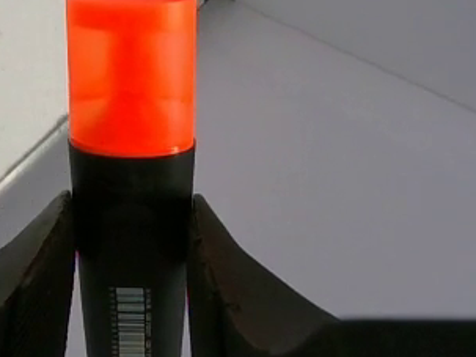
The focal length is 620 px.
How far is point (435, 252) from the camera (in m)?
0.46
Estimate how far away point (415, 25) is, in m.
0.50
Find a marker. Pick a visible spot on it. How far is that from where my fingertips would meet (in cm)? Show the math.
Where the fingertips would meet: at (130, 199), depth ≈ 14.9 cm
Marker: at (132, 35), depth ≈ 11.7 cm
Ahead = object depth − fingertip depth = 11.7 − 14.9 = -3.2 cm
Right of the fingertips ≈ 0.2 cm
Down from the fingertips ≈ -3.5 cm
Distance = √(ahead² + right² + down²) = √((-3.2)² + 0.2² + (-3.5)²) = 4.7 cm
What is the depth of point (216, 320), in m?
0.07
